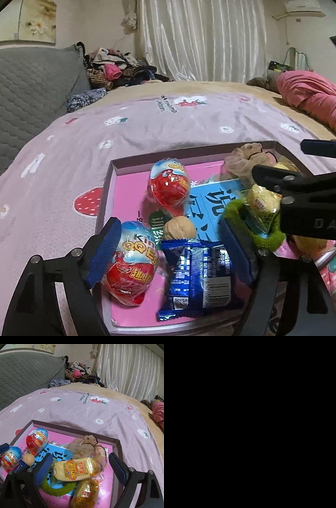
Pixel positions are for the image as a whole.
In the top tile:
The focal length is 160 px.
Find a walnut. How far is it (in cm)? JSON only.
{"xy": [178, 228], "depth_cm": 14.4}
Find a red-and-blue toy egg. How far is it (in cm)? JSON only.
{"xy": [132, 263], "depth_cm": 10.0}
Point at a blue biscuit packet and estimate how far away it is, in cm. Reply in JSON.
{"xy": [197, 277], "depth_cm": 10.5}
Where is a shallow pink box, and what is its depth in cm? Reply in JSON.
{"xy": [108, 181], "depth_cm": 20.6}
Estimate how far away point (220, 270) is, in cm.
10.7
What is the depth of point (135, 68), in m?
1.369
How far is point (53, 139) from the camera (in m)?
0.383
